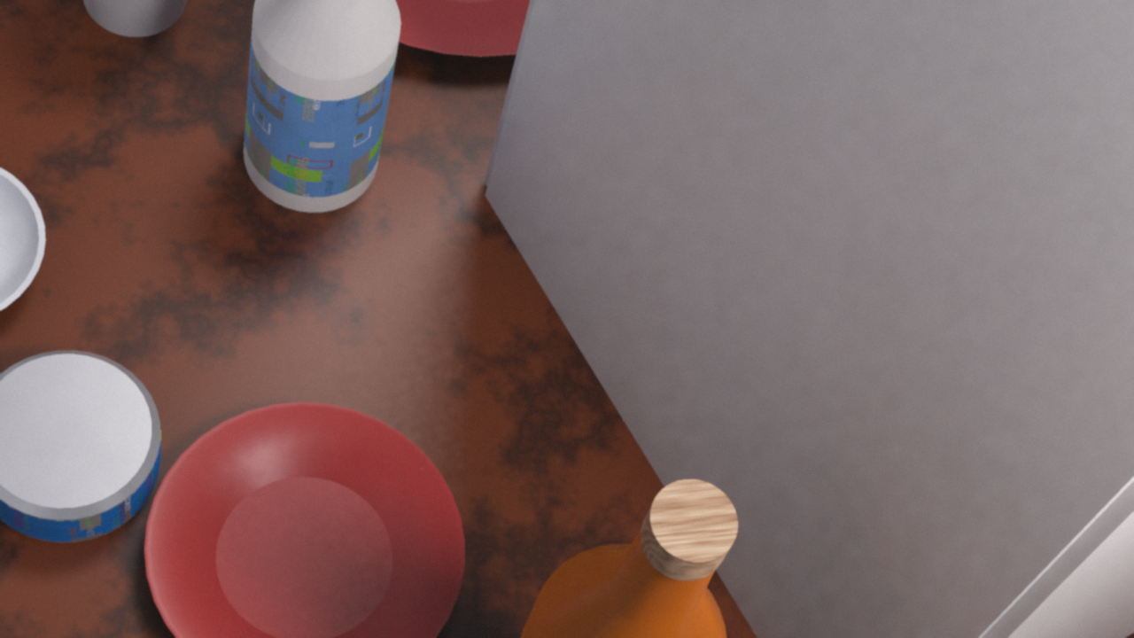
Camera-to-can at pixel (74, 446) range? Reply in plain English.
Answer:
I'd say 99.7 cm.
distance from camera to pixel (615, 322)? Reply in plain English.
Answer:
It's about 104.9 cm away.
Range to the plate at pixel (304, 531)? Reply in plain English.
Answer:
Looks like 102.9 cm.
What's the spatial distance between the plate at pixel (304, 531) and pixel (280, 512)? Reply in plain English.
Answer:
I'd say 1.4 cm.
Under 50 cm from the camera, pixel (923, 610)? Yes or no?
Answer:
No
